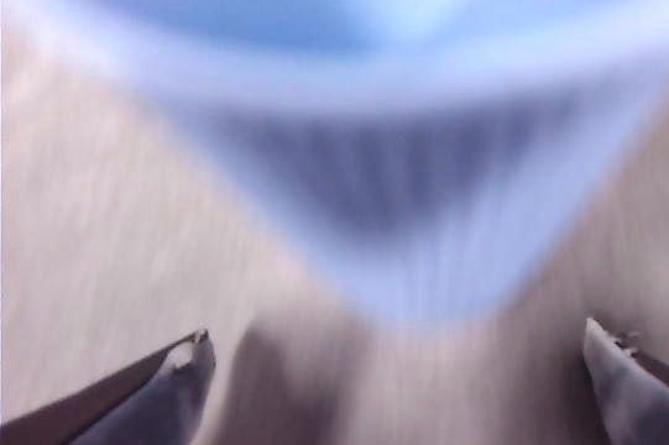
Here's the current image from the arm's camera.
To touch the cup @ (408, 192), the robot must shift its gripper 0.1 cm to the right, 4.3 cm up and 1.4 cm back.
